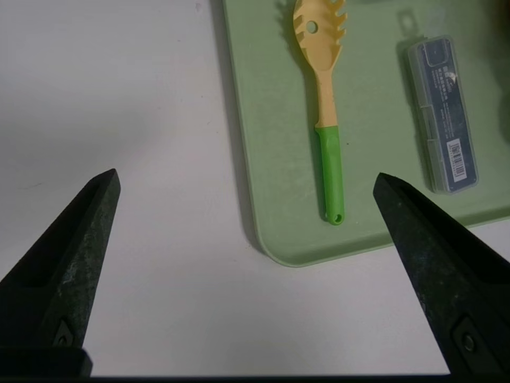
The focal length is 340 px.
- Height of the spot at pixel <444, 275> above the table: 184 millimeters
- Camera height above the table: 253 millimeters
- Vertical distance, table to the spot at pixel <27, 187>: 0 millimeters
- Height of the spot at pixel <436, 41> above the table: 17 millimeters
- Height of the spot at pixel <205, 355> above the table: 0 millimeters
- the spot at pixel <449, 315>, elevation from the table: 186 millimeters
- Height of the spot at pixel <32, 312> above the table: 183 millimeters
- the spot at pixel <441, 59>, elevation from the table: 17 millimeters
